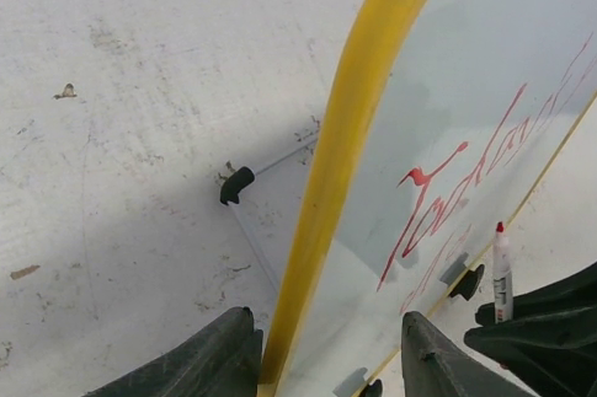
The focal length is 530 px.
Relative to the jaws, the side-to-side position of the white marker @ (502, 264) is 3.6 inches to the right.
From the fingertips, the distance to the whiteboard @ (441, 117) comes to 2.5 inches.
